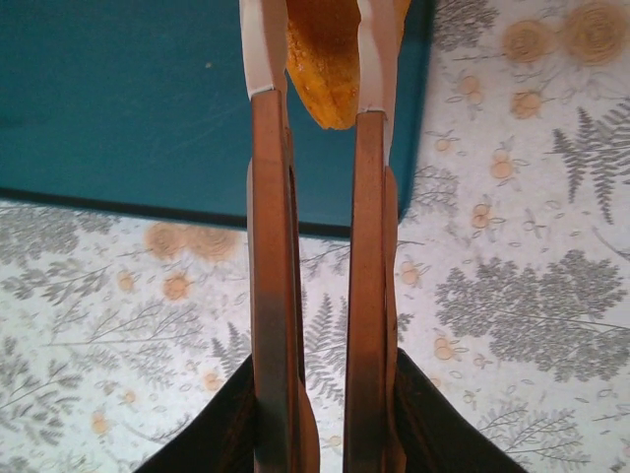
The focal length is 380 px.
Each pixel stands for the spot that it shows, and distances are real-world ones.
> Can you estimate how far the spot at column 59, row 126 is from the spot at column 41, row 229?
Just about 0.087 meters.
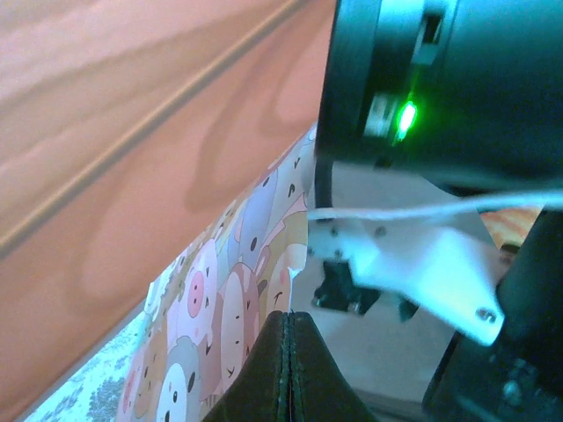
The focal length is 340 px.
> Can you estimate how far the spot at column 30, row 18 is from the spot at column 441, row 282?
Just about 0.455 meters.
